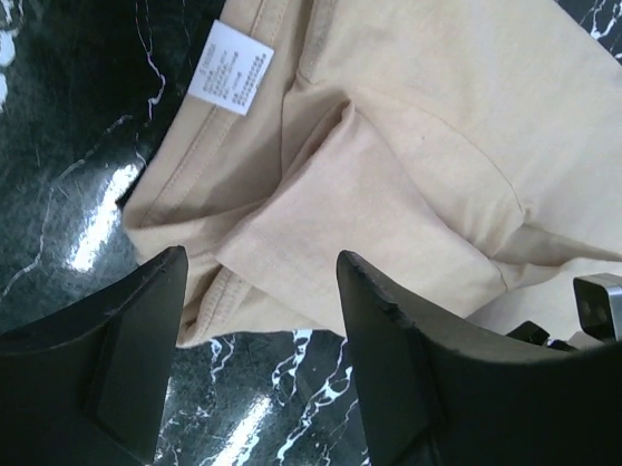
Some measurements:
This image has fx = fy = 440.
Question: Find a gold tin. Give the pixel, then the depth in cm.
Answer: not in the image

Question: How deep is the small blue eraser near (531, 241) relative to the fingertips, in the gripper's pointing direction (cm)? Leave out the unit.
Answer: small blue eraser not visible

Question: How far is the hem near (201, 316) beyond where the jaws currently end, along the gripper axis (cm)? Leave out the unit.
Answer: 1.2

